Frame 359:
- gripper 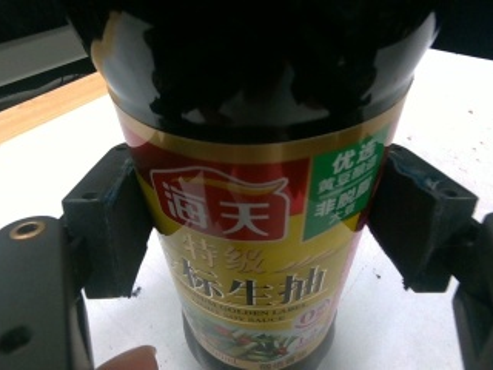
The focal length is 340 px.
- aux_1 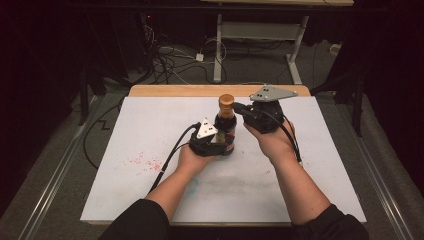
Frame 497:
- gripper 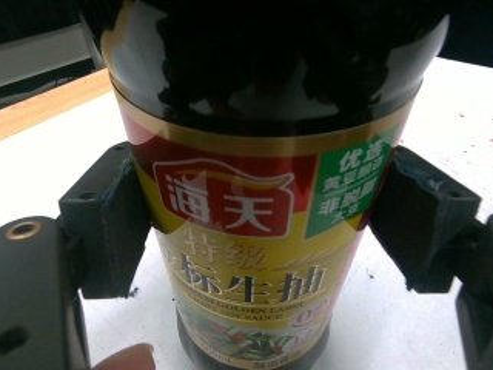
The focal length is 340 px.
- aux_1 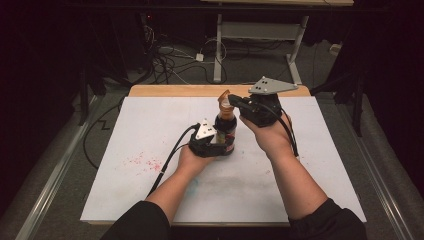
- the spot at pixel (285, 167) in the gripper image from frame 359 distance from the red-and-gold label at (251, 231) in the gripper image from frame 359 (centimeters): 2.4
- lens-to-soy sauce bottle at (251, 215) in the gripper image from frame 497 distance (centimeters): 7.7
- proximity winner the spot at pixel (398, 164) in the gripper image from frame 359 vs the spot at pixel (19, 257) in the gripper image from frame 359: spot at pixel (19, 257) in the gripper image from frame 359
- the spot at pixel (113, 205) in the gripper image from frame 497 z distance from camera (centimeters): 7.6
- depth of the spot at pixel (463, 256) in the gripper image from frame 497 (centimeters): 7.9
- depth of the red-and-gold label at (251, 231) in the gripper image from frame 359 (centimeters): 8.1
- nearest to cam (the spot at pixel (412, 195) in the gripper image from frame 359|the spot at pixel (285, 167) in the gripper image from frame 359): spot at pixel (285, 167) in the gripper image from frame 359
